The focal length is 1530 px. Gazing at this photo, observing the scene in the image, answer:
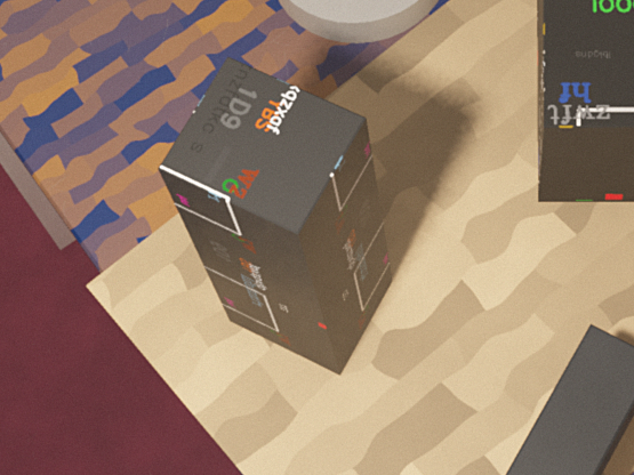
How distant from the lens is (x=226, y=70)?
27.26 inches

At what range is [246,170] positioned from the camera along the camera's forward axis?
672 mm

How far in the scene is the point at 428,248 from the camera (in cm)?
87.1

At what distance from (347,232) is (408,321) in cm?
13.9

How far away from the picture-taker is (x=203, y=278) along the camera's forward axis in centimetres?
87.9

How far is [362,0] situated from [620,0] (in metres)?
0.17

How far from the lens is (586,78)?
2.606ft

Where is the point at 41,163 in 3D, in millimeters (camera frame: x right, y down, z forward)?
(-165, -44, 919)

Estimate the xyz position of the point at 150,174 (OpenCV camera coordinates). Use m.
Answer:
(-0.099, -0.038, 0.909)

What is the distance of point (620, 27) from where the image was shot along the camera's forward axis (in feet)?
2.64

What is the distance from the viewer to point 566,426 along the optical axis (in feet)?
2.52

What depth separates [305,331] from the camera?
800 mm

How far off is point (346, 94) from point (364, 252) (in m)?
0.17

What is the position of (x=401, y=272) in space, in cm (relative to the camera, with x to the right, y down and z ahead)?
(4.8, 2.0, 86.7)

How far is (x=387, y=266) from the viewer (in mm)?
839

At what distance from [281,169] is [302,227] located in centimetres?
2.9
